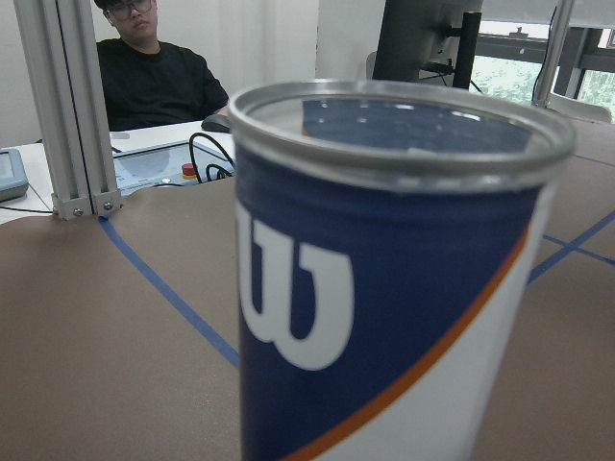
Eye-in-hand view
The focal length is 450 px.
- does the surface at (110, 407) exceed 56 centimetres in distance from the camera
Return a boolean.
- false
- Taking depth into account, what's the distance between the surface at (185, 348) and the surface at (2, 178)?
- 69.2 centimetres
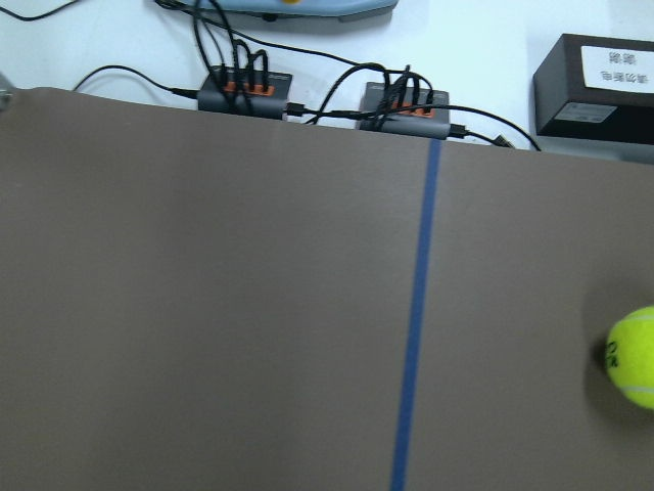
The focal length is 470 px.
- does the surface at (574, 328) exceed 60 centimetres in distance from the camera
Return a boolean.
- false
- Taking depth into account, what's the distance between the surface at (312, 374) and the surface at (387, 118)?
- 27.9 centimetres
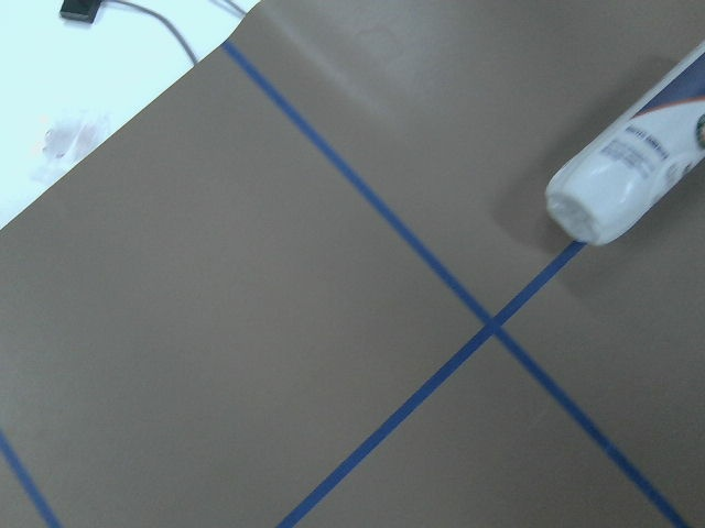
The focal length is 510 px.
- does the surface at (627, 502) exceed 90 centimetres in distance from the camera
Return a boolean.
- false
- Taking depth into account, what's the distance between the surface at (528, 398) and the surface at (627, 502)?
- 11.2 centimetres
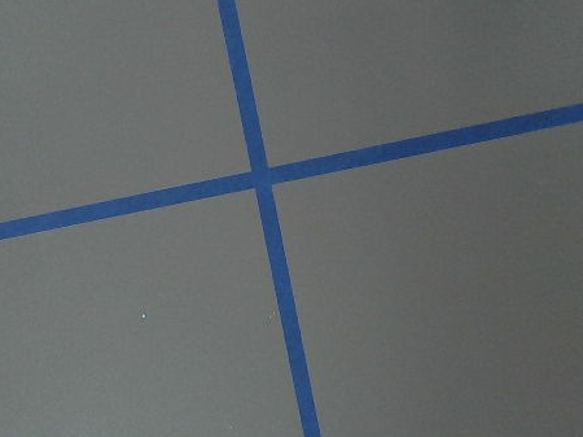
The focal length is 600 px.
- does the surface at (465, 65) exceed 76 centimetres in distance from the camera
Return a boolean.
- false
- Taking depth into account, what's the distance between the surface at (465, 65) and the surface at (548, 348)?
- 17.0 centimetres
